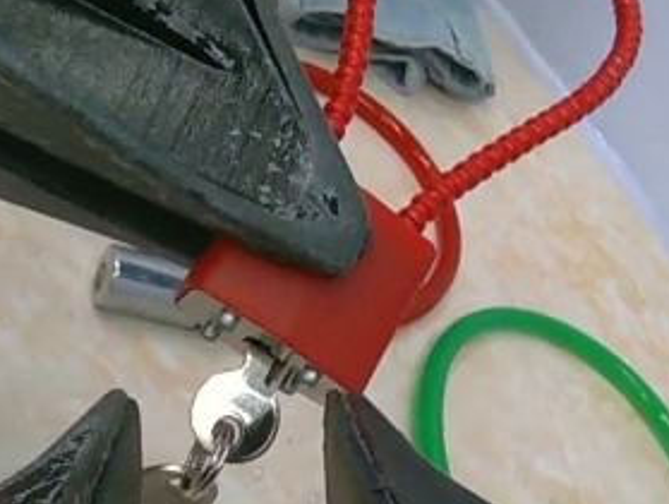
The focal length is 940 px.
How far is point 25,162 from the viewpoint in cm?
15.3

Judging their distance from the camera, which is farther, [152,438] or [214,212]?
[152,438]

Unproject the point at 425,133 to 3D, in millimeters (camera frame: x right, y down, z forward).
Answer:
(54, -72, 579)

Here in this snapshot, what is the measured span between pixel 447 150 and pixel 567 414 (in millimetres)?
181

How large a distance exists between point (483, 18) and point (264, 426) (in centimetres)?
62.6

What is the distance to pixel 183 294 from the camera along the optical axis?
0.482ft

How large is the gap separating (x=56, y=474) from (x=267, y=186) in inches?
2.24

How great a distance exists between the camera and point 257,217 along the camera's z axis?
0.141 metres

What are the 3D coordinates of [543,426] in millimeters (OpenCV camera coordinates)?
(102, 85, 467)

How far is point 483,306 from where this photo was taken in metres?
0.502

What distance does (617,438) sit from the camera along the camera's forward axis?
49.7cm

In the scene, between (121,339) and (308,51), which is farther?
(308,51)

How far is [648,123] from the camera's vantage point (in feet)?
2.220

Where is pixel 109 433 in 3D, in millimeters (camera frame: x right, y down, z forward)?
(-29, 24, 120)

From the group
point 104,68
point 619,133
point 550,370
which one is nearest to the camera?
point 104,68

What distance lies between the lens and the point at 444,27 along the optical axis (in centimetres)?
58.6

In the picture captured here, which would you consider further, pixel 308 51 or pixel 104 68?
pixel 308 51

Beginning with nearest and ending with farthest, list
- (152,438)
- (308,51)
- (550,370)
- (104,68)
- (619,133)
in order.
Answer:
(104,68) → (152,438) → (550,370) → (308,51) → (619,133)

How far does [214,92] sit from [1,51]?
3.4cm

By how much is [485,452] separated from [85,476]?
35.0cm

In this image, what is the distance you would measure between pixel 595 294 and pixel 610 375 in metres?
0.069

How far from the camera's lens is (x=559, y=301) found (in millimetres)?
546

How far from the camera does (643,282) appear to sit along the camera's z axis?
24.26 inches
